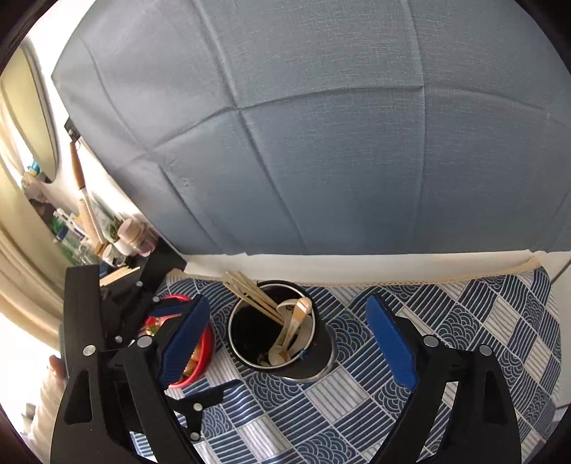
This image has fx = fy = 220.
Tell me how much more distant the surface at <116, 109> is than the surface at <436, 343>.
16.3 centimetres.
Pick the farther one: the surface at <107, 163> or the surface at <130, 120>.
The surface at <107, 163>.
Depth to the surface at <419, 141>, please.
19.9 centimetres.
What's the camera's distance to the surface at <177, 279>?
51.3 centimetres.
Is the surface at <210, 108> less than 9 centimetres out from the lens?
No.
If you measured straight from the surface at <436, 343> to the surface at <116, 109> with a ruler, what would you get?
44.8 centimetres.
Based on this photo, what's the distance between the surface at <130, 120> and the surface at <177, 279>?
39.8 centimetres.
